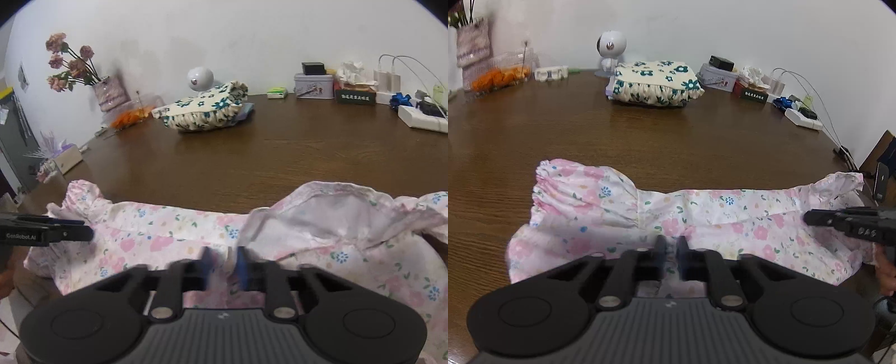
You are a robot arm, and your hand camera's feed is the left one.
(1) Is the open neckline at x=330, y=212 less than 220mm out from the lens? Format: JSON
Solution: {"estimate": true}
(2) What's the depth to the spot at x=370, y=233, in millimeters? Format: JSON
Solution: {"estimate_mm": 118}
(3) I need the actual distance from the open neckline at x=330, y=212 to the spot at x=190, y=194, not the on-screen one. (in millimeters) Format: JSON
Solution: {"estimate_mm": 186}
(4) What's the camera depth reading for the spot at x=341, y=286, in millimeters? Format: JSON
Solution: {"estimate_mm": 69}
